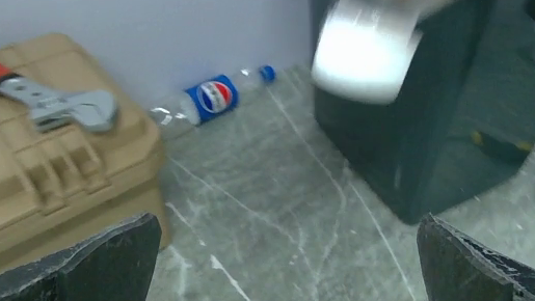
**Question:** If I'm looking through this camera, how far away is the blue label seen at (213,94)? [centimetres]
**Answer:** about 71 centimetres

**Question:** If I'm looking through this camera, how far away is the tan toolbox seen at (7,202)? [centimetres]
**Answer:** about 36 centimetres

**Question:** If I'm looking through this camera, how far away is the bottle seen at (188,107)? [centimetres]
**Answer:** about 70 centimetres

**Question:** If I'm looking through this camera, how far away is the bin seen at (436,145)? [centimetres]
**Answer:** about 47 centimetres

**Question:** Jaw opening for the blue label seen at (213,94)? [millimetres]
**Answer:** about 69 millimetres

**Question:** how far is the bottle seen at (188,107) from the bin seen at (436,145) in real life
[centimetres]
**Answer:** about 40 centimetres

